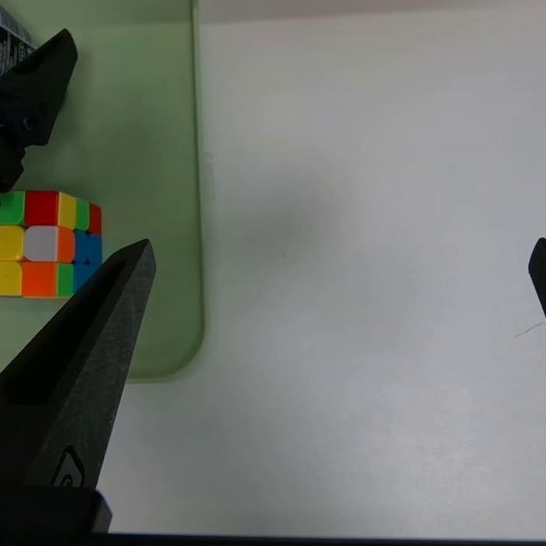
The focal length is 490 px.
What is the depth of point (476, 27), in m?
0.317
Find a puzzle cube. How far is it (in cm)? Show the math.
Position in the image: (29, 249)
Endpoints: (27, 297), (30, 191)
Size in the image = sqrt((30 - 27)^2 + (297 - 191)^2) = 106 px
True size ≈ 5.5 cm
Depth = focal length * true size / size in the image = 490 * 5.5 / 106 = 25.4 cm
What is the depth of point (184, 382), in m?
0.306
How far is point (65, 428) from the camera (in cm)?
7.1
